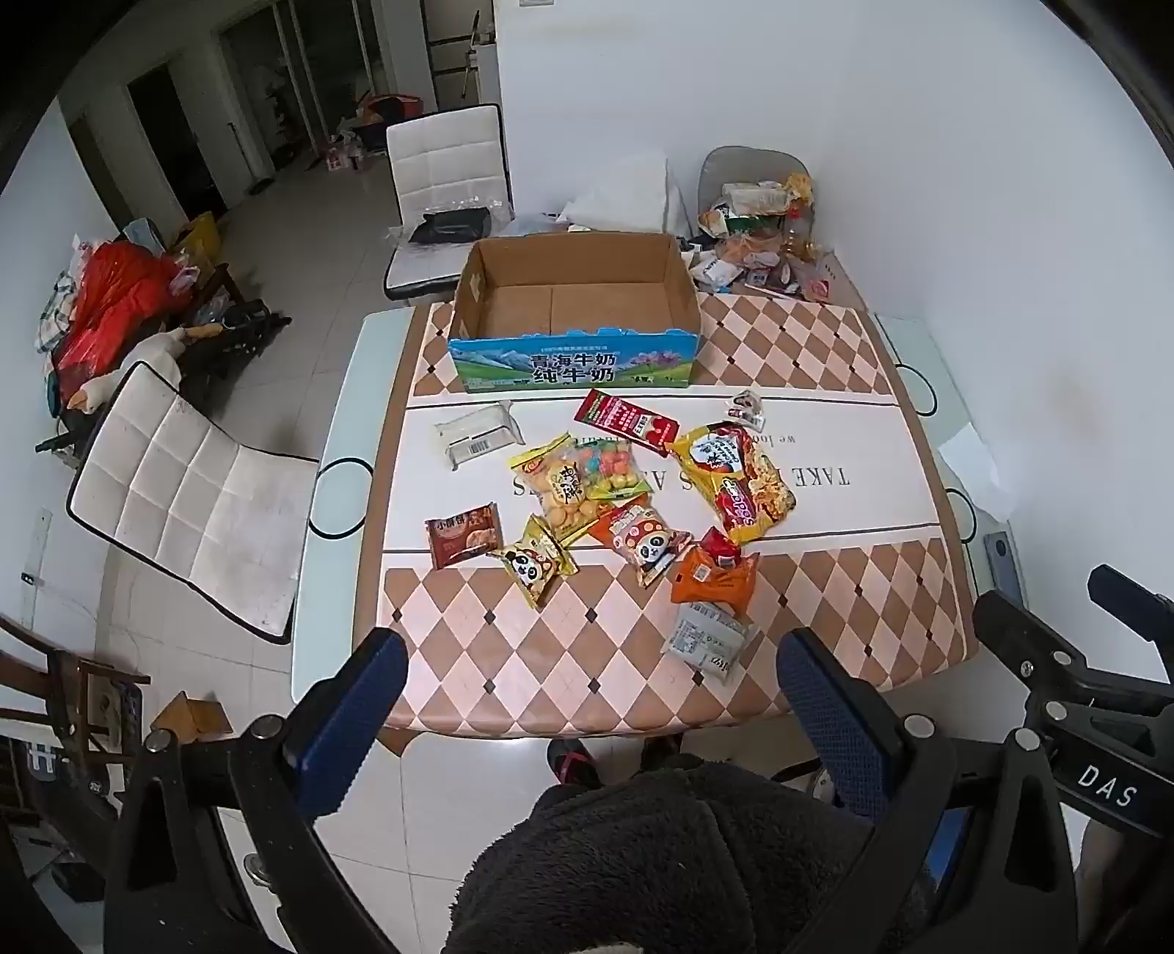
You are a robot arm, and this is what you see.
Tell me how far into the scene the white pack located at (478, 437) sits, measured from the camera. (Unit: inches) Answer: It's 23.5 inches away.
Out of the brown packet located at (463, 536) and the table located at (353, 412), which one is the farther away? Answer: The table, it's more distant.
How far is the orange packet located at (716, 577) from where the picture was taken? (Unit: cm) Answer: The orange packet located at (716, 577) sits about 49.9 centimetres away.
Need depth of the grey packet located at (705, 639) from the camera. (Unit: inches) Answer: The grey packet located at (705, 639) sits about 19.4 inches away.
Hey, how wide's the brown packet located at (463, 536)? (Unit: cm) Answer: I'd estimate 5.8 centimetres.
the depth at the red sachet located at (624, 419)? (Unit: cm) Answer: Maybe 60.7 centimetres.
